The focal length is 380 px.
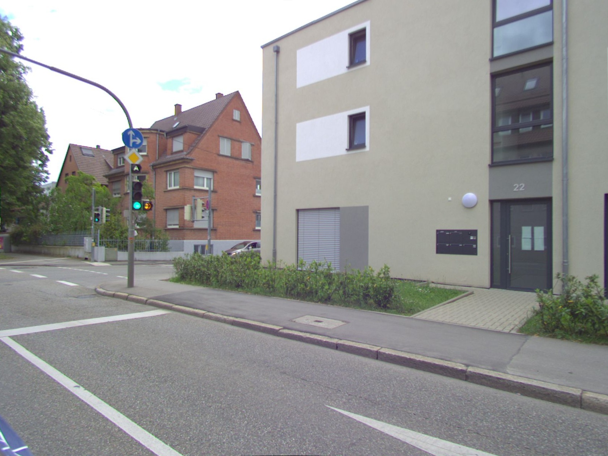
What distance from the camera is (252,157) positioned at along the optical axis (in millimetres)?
32240

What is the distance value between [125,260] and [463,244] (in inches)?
796

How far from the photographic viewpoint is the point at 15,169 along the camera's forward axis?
2740 centimetres

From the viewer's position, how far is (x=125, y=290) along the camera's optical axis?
996 centimetres

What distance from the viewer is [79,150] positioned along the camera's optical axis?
4982cm

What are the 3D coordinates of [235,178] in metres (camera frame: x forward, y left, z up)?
(30.75, 5.64, 3.95)

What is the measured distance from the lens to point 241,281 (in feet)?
33.3

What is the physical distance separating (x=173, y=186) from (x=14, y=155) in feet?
36.4

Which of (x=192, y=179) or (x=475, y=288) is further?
(x=192, y=179)

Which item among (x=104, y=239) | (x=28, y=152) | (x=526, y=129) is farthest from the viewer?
(x=28, y=152)

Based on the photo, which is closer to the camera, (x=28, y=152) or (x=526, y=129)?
(x=526, y=129)

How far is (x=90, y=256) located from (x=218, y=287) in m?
15.9

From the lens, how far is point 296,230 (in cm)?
1497

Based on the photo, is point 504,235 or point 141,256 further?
point 141,256

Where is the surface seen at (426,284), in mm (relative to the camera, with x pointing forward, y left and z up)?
(10176, -3218, -1441)

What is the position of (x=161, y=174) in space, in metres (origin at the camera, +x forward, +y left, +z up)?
(28.82, 11.04, 4.02)

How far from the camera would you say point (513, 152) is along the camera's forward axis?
10377mm

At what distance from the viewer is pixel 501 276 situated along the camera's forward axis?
1057cm

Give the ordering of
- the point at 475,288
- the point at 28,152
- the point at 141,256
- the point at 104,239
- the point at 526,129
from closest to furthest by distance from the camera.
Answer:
the point at 475,288 < the point at 526,129 < the point at 104,239 < the point at 141,256 < the point at 28,152

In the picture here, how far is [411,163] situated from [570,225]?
444cm

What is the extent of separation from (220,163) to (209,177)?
1508 mm

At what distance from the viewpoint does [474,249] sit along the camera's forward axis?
10829 mm

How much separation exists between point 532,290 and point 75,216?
2616 centimetres
